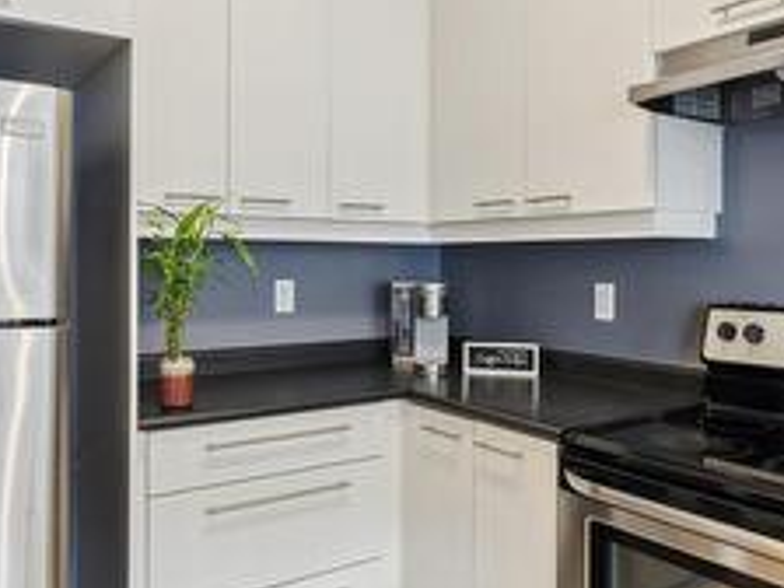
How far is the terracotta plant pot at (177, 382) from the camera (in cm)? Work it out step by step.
Opposite edges: (177, 356), (177, 410)
Real span ≈ 14.2 cm
Apparent span = 410 − 356 = 54 px
Focal length ≈ 740 px
Depth = focal length × real span ÷ apparent span = 740 × 14.2 ÷ 54 = 194.6 cm
